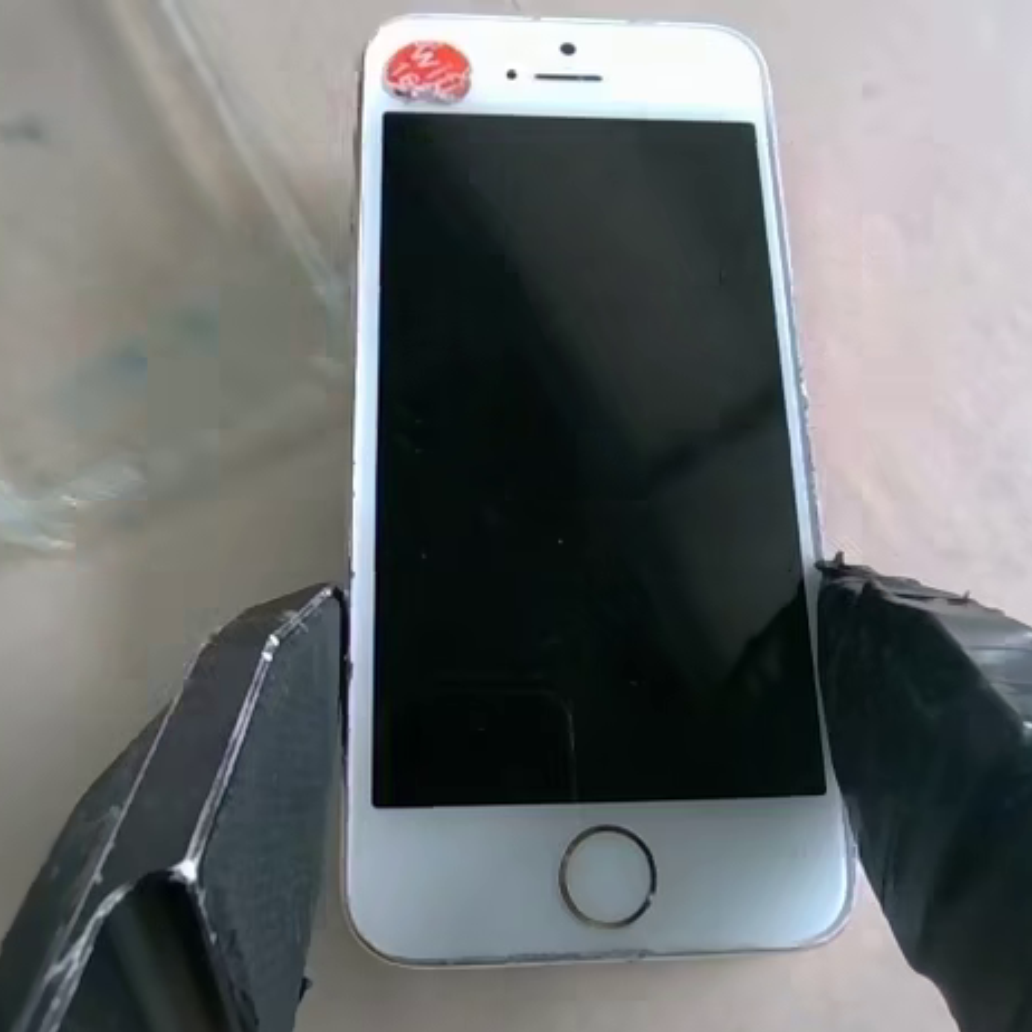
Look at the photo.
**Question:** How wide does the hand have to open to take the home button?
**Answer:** 1.0 cm

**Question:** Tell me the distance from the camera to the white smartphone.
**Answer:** 9.6 cm

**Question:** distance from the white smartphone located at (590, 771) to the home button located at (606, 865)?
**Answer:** 1.0 cm

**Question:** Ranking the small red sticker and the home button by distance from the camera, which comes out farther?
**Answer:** the small red sticker

